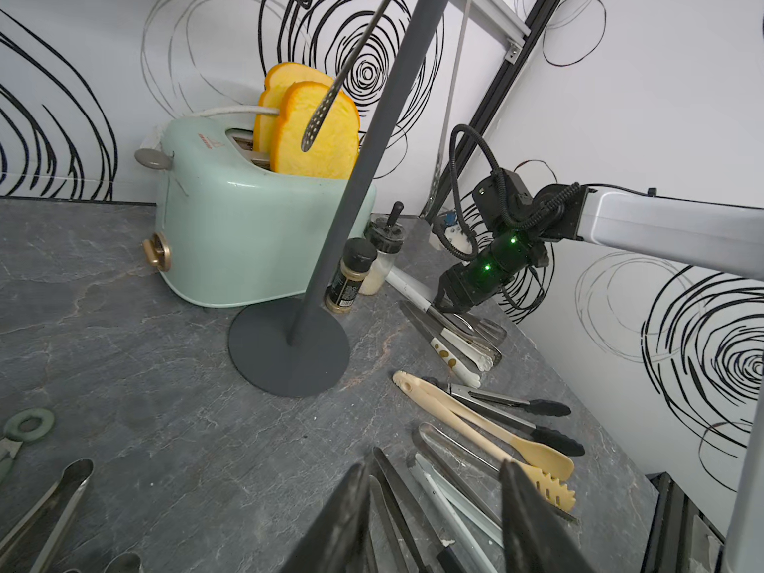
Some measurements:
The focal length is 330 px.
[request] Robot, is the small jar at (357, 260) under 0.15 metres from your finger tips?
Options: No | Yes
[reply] No
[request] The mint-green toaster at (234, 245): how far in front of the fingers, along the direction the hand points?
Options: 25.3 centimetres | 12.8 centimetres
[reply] 25.3 centimetres
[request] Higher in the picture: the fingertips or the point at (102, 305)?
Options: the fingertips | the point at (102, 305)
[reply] the point at (102, 305)
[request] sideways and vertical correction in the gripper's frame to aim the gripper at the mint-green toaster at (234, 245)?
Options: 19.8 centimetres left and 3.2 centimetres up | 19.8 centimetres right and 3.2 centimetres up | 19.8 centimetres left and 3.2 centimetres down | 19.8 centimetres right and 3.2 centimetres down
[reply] 19.8 centimetres left and 3.2 centimetres down
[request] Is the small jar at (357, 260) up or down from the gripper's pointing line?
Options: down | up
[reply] down
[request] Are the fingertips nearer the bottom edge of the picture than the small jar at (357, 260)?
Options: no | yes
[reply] yes
